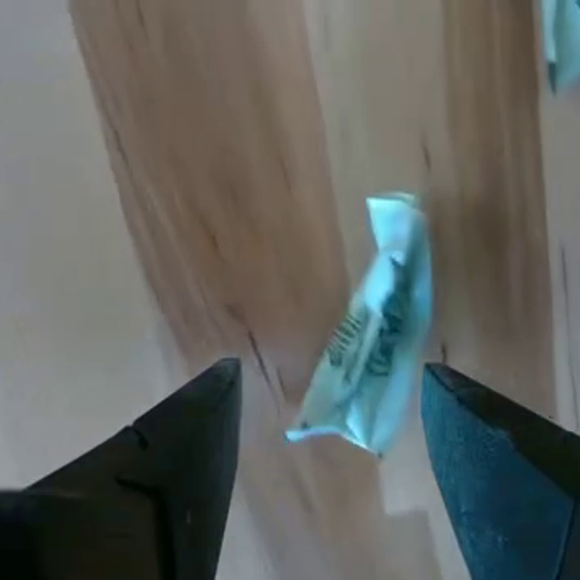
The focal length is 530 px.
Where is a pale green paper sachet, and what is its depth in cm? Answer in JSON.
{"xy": [355, 406], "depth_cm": 11.3}
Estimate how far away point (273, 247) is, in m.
0.11
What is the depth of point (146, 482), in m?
0.06
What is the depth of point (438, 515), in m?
0.13
